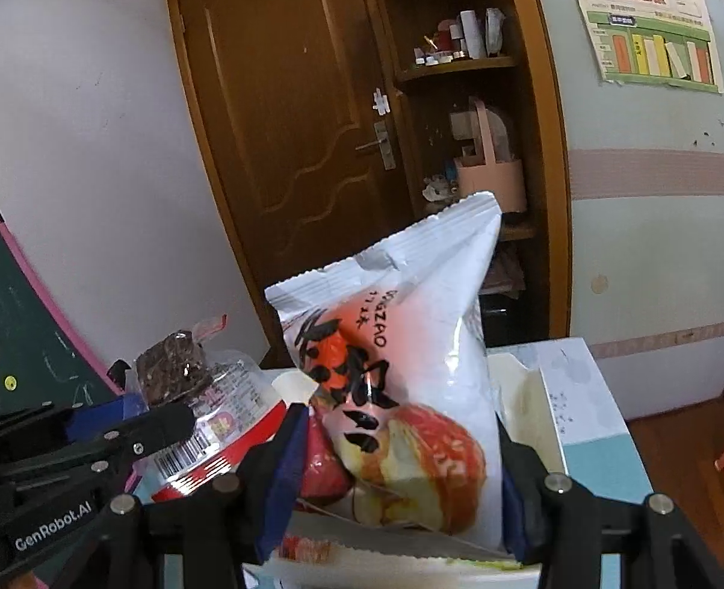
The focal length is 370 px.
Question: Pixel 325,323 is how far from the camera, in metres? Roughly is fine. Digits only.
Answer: 0.1

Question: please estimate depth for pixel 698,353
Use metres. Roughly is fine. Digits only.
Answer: 0.8

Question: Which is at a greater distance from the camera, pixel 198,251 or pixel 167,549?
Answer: pixel 198,251

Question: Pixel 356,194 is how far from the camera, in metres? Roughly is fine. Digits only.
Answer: 1.5

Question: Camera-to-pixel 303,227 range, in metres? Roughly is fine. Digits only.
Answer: 1.6

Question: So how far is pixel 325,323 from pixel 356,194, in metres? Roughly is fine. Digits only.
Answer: 1.4

